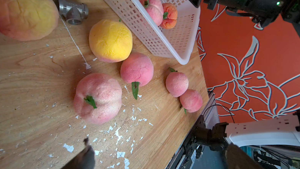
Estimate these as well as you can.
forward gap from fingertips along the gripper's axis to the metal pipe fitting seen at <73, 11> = 15.3 centimeters
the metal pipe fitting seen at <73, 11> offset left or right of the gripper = 12.6 centimeters to the left
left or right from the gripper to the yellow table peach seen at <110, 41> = left
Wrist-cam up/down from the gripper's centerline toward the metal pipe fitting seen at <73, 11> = up
